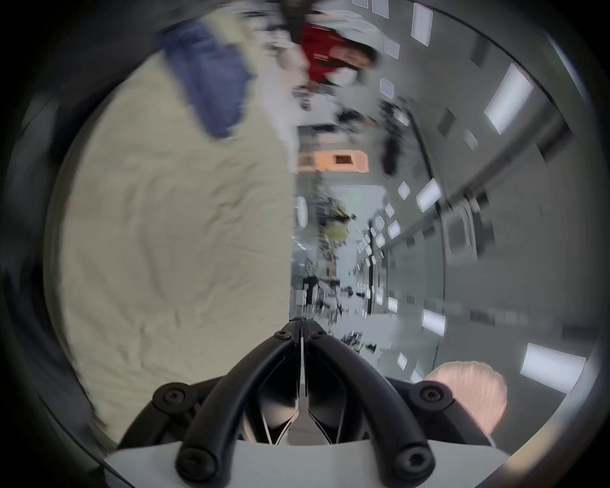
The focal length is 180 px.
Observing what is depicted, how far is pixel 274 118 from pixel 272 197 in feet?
1.26

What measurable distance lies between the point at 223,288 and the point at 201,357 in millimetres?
190

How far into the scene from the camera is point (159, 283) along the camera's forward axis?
242mm

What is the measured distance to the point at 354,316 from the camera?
5842 mm

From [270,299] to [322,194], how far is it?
6.67 metres

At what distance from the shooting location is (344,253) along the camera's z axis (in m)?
7.56

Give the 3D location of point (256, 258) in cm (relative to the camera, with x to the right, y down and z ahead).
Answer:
(-17.8, 4.9, 64.2)

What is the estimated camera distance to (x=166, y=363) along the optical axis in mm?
224

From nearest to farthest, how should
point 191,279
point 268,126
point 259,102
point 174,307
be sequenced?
1. point 174,307
2. point 191,279
3. point 259,102
4. point 268,126

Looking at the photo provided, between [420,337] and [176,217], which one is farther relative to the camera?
[420,337]

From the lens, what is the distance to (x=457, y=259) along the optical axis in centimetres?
275.5

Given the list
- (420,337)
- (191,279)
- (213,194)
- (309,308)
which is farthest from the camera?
(420,337)

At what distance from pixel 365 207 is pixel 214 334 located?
7834 mm

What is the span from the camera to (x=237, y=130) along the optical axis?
0.44 metres

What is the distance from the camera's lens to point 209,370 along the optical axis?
1.145 ft

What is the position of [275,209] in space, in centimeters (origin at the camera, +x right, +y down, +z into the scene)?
(-13.8, -16.3, 82.2)

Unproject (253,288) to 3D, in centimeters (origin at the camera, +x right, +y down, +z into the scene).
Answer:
(-18.7, 15.9, 62.5)

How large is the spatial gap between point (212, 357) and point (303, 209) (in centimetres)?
150.7

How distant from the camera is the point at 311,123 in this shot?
8.332 feet

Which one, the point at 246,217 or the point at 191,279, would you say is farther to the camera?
the point at 246,217

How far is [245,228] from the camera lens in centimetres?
54.9

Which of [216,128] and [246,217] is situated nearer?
[216,128]

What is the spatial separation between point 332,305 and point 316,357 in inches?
174.46
